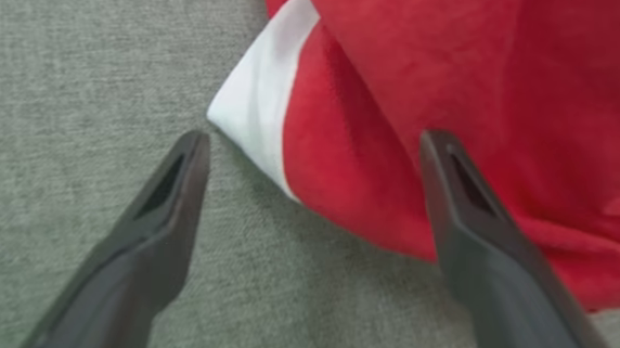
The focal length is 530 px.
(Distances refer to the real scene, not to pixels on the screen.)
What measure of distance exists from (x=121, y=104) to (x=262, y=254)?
51 millimetres

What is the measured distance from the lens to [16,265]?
0.357 feet

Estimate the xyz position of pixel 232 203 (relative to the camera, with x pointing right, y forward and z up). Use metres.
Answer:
(-0.019, 0.130, -0.007)

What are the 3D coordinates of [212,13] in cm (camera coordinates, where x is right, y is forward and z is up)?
(-3.0, 15.6, 4.9)

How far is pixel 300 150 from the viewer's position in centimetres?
11.6

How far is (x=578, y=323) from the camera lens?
0.07 meters

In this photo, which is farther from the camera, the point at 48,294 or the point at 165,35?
the point at 165,35

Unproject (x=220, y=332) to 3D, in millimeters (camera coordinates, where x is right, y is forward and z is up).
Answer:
(-19, 117, -33)

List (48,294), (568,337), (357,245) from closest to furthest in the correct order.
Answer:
(568,337), (48,294), (357,245)

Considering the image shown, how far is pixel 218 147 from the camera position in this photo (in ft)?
0.44

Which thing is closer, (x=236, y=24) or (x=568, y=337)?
(x=568, y=337)

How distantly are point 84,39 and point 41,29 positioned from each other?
0.036ft

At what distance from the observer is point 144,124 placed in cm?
13.1

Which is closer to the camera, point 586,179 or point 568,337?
point 568,337

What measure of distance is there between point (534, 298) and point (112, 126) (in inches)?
3.97

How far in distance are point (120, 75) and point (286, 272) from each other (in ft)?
0.22

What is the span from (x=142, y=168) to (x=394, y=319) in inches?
2.74

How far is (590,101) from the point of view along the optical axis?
0.10 meters

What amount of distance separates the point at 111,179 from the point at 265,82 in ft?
0.14

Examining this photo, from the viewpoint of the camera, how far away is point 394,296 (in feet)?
0.44

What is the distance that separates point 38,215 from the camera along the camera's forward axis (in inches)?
4.49

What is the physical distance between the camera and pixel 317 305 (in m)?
0.13

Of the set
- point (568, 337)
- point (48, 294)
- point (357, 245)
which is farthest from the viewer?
point (357, 245)
